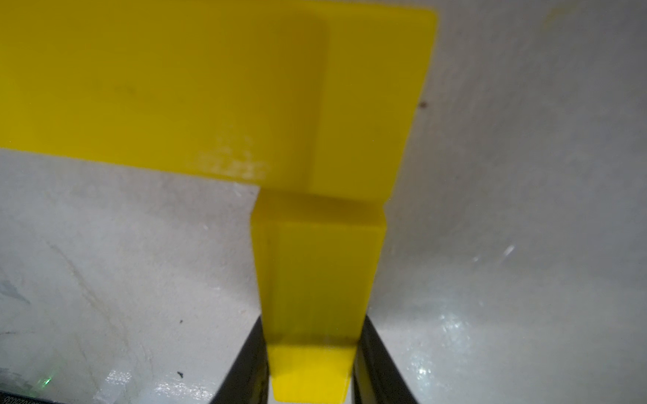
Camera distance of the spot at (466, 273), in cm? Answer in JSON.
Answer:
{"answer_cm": 7.8}
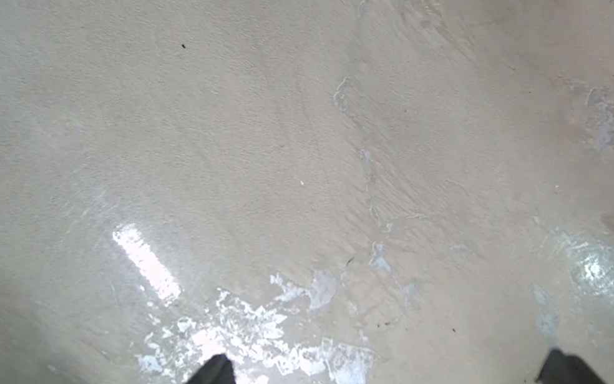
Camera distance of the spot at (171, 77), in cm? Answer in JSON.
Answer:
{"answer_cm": 23.1}
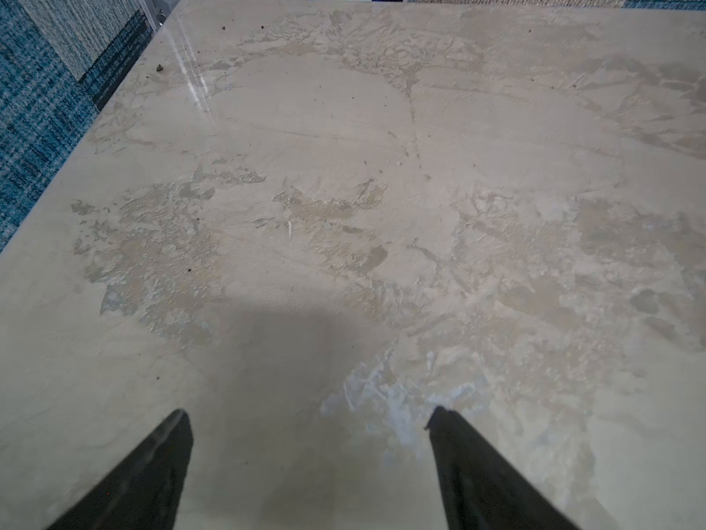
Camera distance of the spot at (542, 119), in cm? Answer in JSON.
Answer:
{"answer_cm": 23.0}
